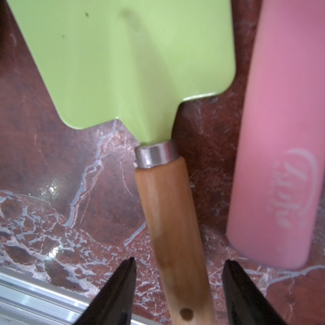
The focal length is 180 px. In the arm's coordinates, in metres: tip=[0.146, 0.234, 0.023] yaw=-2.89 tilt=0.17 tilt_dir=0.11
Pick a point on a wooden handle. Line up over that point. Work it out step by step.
Wooden handle: pixel (172, 213)
Going straight down, the gripper lands at: (179, 267)
Gap right in the picture ≈ -0.003 m
Gap up in the picture ≈ 0.037 m
Picture right, in the arm's axes = (cos(yaw), sin(yaw)) = (cos(-2.89), sin(-2.89)) = (-0.969, -0.249)
Picture up, in the arm's axes = (-sin(yaw), cos(yaw)) = (0.249, -0.969)
Move = gap right * picture right + gap up * picture up = -0.003 * (-0.969, -0.249) + 0.037 * (0.249, -0.969) = (0.012, -0.035) m
Goal = tip + move = (0.146, 0.234) + (0.012, -0.035) = (0.158, 0.199) m
Distance to move = sqrt(0.012^2 + (-0.035)^2) = 0.037 m
Lined up before the move (within 0.02 m)? 0.037 >= 0.02, so no
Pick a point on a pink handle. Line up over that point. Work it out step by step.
Pink handle: pixel (284, 140)
Going straight down, the gripper lands at: (179, 267)
Gap right in the picture ≈ 0.030 m
Gap up in the picture ≈ 0.071 m
Picture right, in the arm's axes = (cos(yaw), sin(yaw)) = (cos(-2.89), sin(-2.89)) = (-0.969, -0.249)
Picture up, in the arm's axes = (-sin(yaw), cos(yaw)) = (0.249, -0.969)
Move = gap right * picture right + gap up * picture up = 0.030 * (-0.969, -0.249) + 0.071 * (0.249, -0.969) = (-0.011, -0.076) m
Goal = tip + move = (0.146, 0.234) + (-0.011, -0.076) = (0.135, 0.158) m
Distance to move = sqrt((-0.011)^2 + (-0.076)^2) = 0.077 m
Lined up before the move (within 0.02 m)? 0.077 >= 0.02, so no
